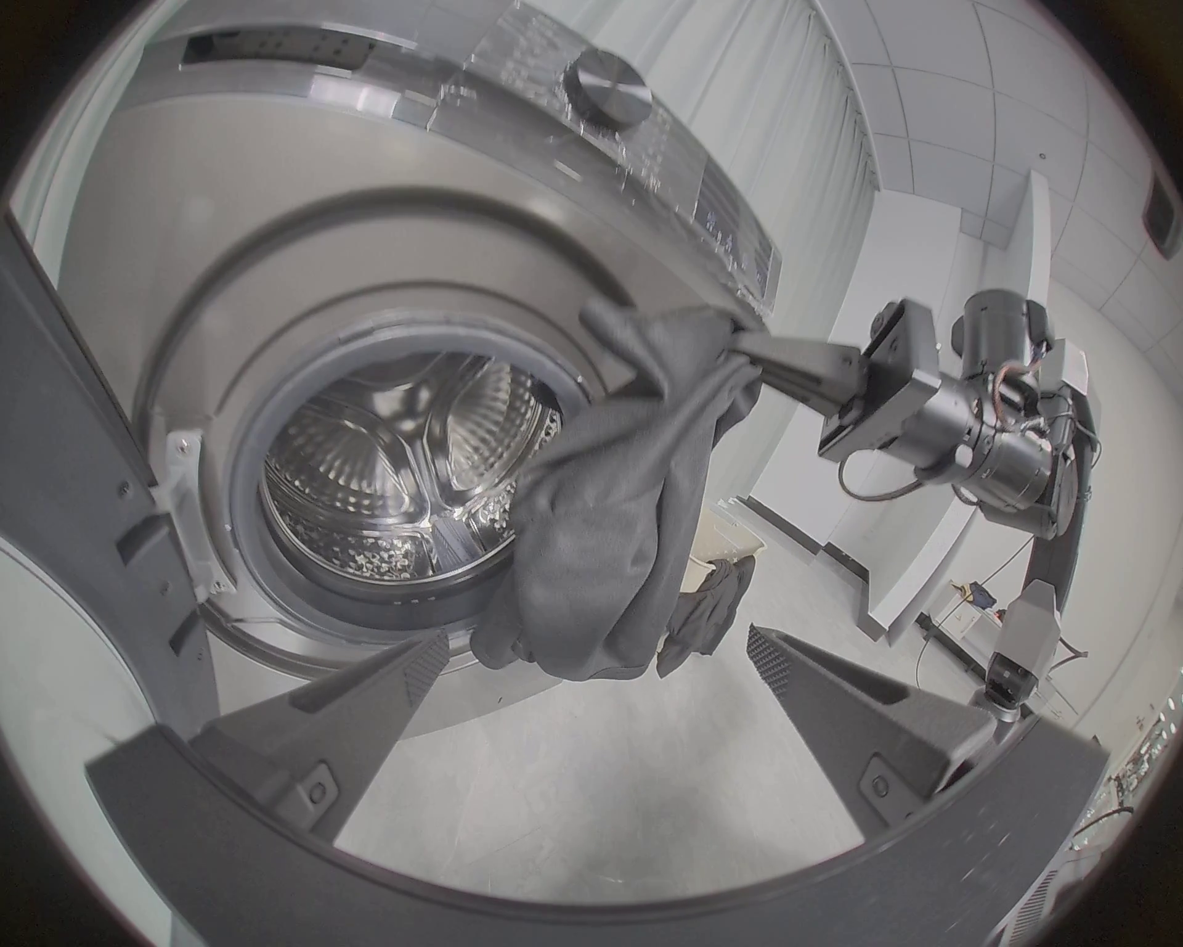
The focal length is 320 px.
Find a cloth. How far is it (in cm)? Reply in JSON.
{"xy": [605, 504], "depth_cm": 14.5}
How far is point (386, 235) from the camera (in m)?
0.128
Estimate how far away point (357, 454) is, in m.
0.440
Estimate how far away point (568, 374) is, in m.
0.240
